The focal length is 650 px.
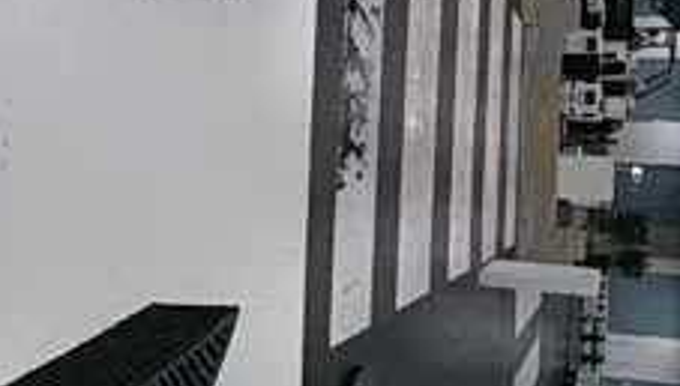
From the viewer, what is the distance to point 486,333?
17.508 ft

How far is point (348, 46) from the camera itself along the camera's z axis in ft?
8.631

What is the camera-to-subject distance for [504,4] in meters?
5.357

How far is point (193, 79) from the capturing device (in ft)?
1.947

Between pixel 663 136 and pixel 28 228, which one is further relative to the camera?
pixel 663 136

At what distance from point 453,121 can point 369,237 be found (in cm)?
143.3

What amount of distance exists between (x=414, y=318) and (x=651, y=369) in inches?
421.10

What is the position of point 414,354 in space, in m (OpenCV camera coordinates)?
(0.421, 0.883, 3.622)

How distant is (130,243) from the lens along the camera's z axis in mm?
541

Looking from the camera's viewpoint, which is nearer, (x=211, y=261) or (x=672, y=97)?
(x=211, y=261)

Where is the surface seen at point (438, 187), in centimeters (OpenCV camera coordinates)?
(59.5, -3.7, 386.4)

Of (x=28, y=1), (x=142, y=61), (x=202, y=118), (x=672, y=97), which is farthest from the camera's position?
(x=672, y=97)

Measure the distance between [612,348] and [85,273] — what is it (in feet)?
44.996

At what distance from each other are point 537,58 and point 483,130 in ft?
8.091

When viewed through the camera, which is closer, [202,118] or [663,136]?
[202,118]

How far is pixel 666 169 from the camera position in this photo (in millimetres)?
11814

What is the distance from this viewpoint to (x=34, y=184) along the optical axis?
1.514ft

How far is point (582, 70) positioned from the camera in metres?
8.696

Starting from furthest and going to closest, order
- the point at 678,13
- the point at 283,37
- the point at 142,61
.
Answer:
the point at 678,13, the point at 283,37, the point at 142,61

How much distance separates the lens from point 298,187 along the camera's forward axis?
76.9 cm

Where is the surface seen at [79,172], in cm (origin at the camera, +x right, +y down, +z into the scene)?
(-17.7, -1.6, 49.3)

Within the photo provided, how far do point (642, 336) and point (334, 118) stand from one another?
1183.4 cm

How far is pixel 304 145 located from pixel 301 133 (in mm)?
18
